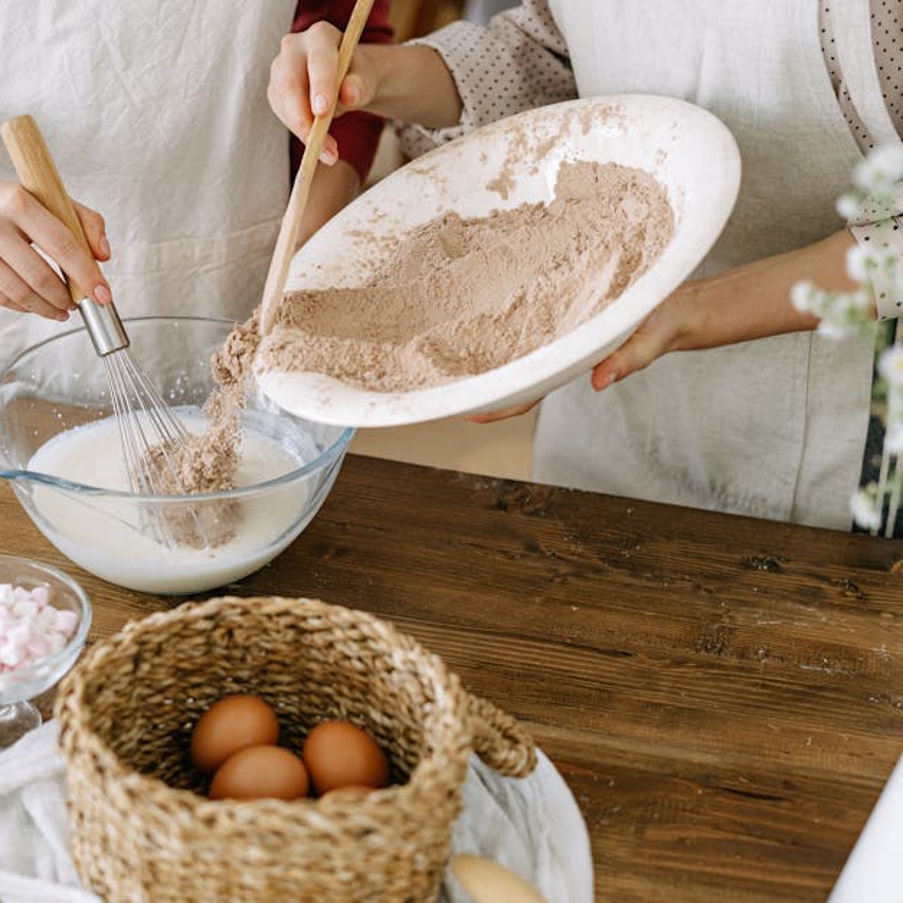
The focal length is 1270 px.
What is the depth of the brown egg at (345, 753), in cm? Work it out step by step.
Edge pixels: (302, 757), (386, 757)
Physical size ≈ 5.3 cm
Apparent size = 386 - 302 = 84 px
Depth = focal length · physical size / apparent size = 1270 · 5.3 / 84 = 80.1 cm
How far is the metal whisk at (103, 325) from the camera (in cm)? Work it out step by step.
Edge pixels: (30, 117), (181, 534)
Physical size ≈ 39.0 cm
Apparent size = √((181 - 30)² + (534 - 117)²) = 443 px
Depth = focal length · physical size / apparent size = 1270 · 39.0 / 443 = 111.8 cm
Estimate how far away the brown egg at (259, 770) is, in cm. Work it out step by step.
Edge pixels: (209, 785), (310, 785)
Physical size ≈ 6.2 cm
Apparent size = 310 - 209 = 101 px
Depth = focal length · physical size / apparent size = 1270 · 6.2 / 101 = 78.0 cm
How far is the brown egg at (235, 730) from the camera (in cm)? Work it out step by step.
Edge pixels: (190, 756), (276, 715)
Physical size ≈ 6.1 cm
Apparent size = √((276 - 190)² + (756 - 715)²) = 95 px
Depth = focal length · physical size / apparent size = 1270 · 6.1 / 95 = 81.5 cm
